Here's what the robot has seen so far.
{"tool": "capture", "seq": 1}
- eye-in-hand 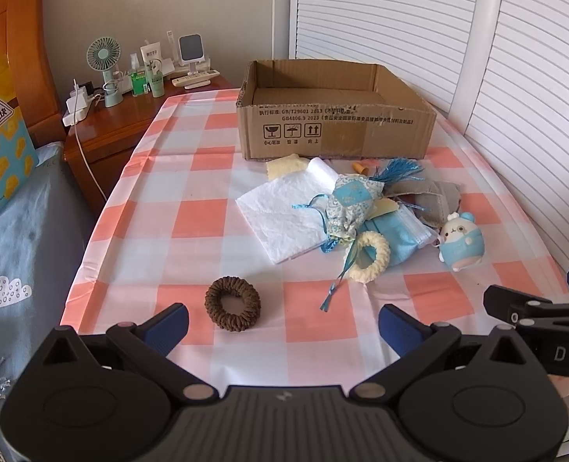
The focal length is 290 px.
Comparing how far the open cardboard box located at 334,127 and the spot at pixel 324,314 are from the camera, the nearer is the spot at pixel 324,314.
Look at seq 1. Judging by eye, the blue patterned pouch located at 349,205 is 25.9 centimeters from the camera.
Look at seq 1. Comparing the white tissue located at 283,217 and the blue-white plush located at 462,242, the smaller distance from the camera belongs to the blue-white plush.
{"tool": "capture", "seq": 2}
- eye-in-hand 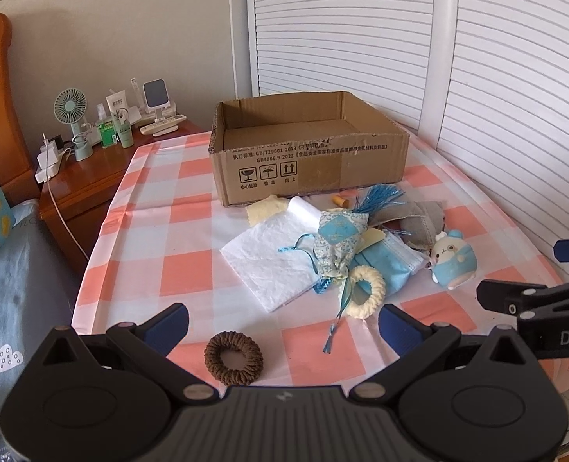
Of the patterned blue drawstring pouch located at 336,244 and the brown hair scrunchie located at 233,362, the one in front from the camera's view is the brown hair scrunchie.
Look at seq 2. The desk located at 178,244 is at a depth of 32.0 centimeters.
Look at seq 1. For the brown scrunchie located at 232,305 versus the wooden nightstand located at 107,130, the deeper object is the wooden nightstand.
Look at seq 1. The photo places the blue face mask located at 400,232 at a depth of 25.9 centimeters.
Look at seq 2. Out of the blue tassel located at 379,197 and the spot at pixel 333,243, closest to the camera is the spot at pixel 333,243.
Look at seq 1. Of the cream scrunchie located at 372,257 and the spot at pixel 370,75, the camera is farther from the spot at pixel 370,75.
